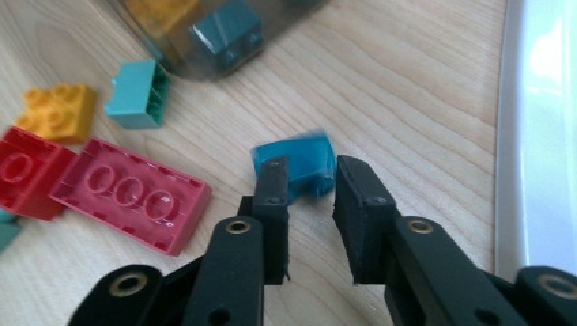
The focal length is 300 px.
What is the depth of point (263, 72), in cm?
15.7
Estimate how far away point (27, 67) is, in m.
0.179
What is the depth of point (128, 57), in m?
0.172
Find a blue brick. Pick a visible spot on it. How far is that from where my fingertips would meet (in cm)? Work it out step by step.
Where the fingertips would meet: at (311, 180), depth ≈ 11.2 cm
Blue brick: at (300, 163), depth ≈ 10.6 cm
Forward = object depth - fingertip depth = 10.6 - 11.2 = -0.6 cm
Right of the fingertips ≈ -0.4 cm
Down from the fingertips ≈ -0.6 cm
Straight-line distance = √(forward² + right² + down²) = √((-0.6)² + (-0.4)² + (-0.6)²) = 0.9 cm
